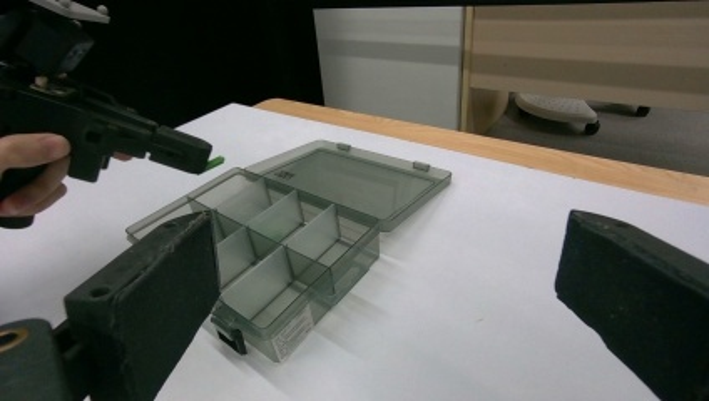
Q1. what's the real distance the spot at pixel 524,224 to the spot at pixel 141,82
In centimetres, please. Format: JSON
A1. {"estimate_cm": 117.2}

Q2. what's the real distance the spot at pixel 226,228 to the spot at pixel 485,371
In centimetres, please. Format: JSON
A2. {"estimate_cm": 24.2}

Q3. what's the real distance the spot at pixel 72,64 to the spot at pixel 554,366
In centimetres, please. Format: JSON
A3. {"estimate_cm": 35.9}

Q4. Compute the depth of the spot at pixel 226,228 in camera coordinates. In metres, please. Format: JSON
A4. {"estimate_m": 0.335}

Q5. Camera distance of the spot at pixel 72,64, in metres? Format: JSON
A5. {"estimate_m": 0.232}

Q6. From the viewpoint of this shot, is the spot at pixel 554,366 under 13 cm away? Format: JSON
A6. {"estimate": false}

